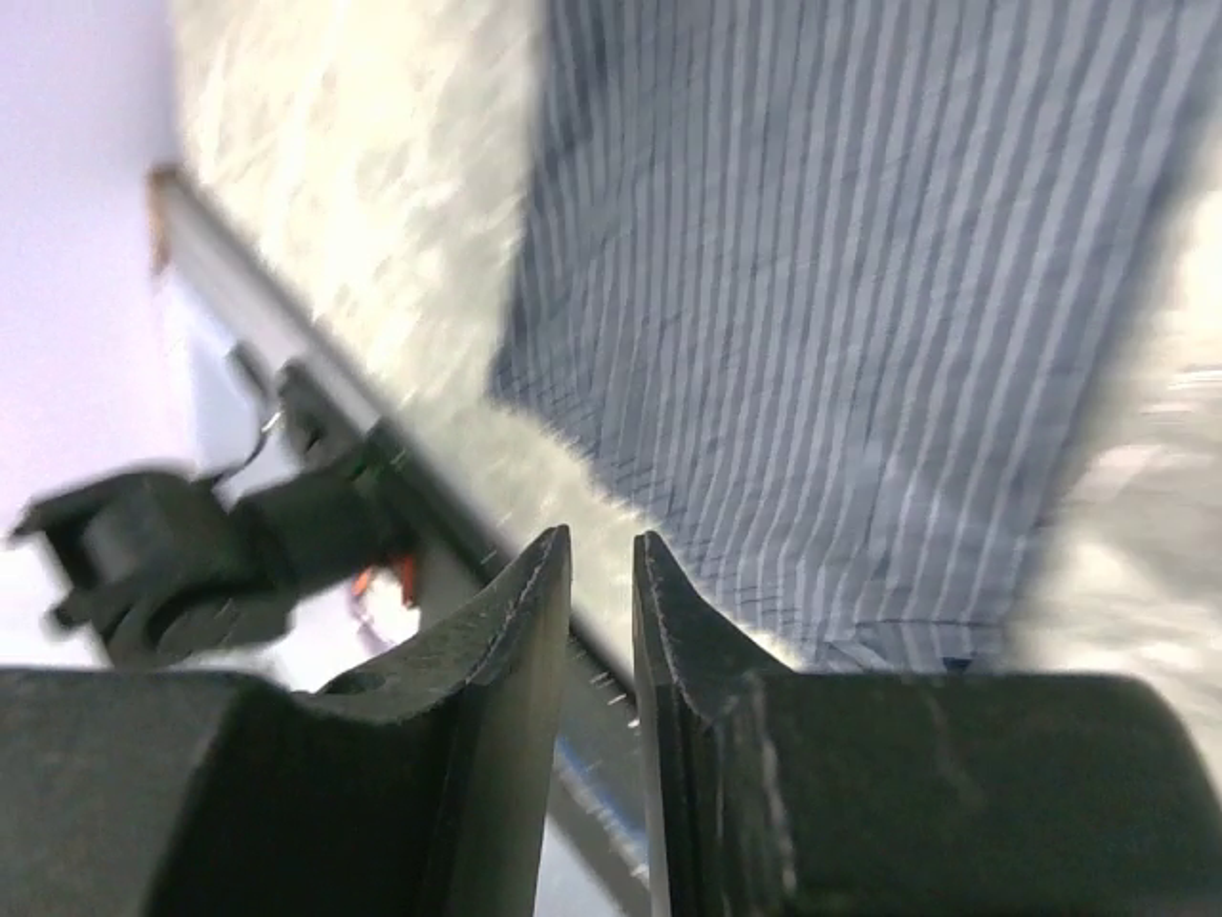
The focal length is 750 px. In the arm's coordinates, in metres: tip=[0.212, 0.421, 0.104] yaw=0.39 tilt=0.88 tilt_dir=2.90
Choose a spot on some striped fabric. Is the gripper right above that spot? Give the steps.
Striped fabric: pixel (837, 249)
Going straight down, the gripper lands at: (833, 430)
Gap right in the picture ≈ -0.004 m
Gap up in the picture ≈ 0.049 m
Picture right, in the arm's axes = (cos(yaw), sin(yaw)) = (cos(0.39), sin(0.39)) = (0.925, 0.380)
Picture up, in the arm's axes = (-sin(yaw), cos(yaw)) = (-0.380, 0.925)
Move = gap right · picture right + gap up · picture up = -0.004 · (0.925, 0.380) + 0.049 · (-0.380, 0.925) = (-0.022, 0.044) m
New position = tip + move = (0.212, 0.421) + (-0.022, 0.044) = (0.190, 0.465) m
Distance to move = √((-0.022)² + 0.044²) = 0.049 m
Lined up (within 0.02 m)? 0.049 ≥ 0.02, so no
